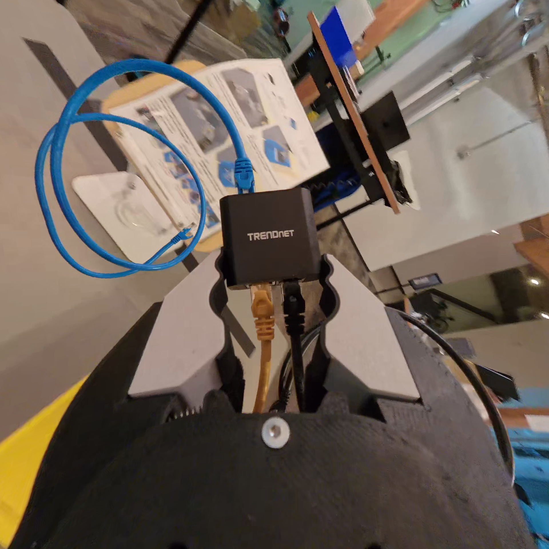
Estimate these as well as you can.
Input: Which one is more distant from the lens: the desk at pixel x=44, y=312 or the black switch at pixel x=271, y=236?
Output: It's the desk.
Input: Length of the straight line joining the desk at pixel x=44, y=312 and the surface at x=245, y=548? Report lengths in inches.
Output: It's about 21.0 inches.
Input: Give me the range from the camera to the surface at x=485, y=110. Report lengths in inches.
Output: About 126.0 inches from the camera.
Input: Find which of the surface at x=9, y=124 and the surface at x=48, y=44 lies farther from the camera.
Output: the surface at x=48, y=44
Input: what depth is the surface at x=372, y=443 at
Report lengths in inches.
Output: I'd say 1.9 inches.
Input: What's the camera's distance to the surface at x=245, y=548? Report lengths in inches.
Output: 1.4 inches.
